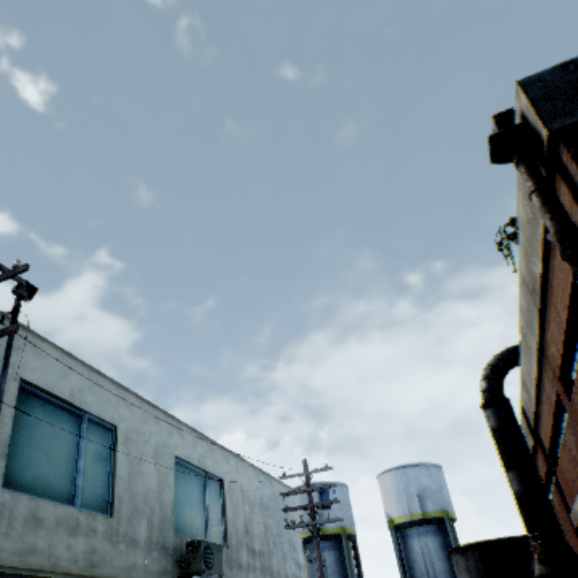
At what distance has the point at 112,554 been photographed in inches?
450

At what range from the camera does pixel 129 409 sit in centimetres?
1407

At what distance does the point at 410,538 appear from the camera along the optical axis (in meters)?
30.8

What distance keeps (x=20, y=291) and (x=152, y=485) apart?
658 cm

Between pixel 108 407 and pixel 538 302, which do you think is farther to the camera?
pixel 108 407

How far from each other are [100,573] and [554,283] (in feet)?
35.7

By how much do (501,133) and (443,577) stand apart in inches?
1220

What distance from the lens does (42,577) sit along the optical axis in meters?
9.44

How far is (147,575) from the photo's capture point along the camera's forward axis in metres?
12.4

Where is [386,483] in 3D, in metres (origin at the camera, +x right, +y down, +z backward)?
(5.94, 12.45, -32.77)

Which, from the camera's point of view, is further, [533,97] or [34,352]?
[34,352]

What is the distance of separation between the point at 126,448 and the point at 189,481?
380cm

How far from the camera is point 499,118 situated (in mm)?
4815

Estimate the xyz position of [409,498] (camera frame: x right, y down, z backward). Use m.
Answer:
(7.04, 12.80, -31.46)

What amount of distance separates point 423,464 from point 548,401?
87.0 ft

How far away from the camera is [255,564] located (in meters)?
18.5

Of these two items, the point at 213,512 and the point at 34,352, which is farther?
the point at 213,512

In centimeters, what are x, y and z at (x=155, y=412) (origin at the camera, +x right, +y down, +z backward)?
(-419, 387, -1532)

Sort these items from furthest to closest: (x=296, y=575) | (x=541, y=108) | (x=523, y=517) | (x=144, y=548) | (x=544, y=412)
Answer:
1. (x=296, y=575)
2. (x=144, y=548)
3. (x=523, y=517)
4. (x=544, y=412)
5. (x=541, y=108)

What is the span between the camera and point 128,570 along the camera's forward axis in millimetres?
11771

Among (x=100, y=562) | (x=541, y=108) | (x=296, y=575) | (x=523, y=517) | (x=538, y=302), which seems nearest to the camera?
(x=541, y=108)

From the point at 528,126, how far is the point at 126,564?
1231 centimetres

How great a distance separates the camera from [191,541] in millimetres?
14063
